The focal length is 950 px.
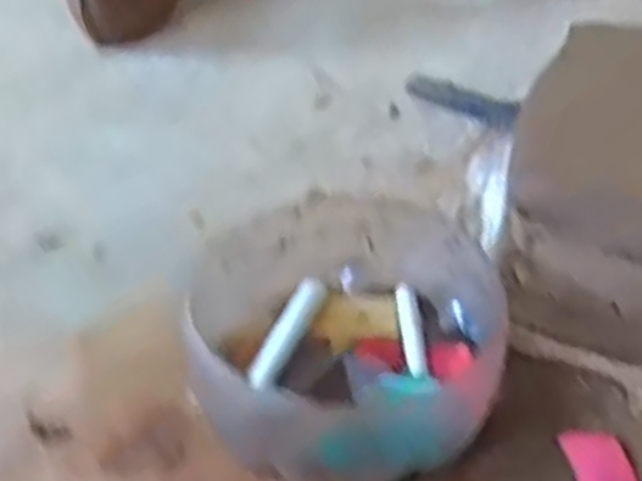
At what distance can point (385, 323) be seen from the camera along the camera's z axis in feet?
2.635

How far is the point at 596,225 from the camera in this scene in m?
0.719

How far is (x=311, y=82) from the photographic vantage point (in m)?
1.175

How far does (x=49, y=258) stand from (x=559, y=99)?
498 mm

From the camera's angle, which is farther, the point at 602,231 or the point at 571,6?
the point at 571,6

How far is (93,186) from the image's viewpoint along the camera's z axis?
0.999 meters

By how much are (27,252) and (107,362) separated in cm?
17.3

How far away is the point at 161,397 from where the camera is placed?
79.1cm

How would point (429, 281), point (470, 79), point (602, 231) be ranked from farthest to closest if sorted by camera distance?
point (470, 79) → point (429, 281) → point (602, 231)

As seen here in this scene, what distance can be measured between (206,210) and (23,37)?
16.40 inches

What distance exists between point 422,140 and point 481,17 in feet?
1.010

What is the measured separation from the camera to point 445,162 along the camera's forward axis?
1083 millimetres

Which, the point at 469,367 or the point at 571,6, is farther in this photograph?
the point at 571,6

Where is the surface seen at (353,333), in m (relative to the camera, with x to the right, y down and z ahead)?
(0.028, 0.078, 0.802)

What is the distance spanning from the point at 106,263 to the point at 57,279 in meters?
0.046

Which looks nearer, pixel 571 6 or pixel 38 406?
pixel 38 406

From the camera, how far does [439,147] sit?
1090mm

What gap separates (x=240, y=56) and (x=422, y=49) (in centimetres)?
23.4

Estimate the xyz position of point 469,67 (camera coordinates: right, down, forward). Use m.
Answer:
(0.193, -0.225, 1.216)

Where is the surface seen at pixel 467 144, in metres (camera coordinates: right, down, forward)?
(0.171, -0.112, 1.095)

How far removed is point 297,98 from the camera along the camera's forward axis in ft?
3.758

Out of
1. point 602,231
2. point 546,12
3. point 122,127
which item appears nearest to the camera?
point 602,231

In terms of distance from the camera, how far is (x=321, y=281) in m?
0.830
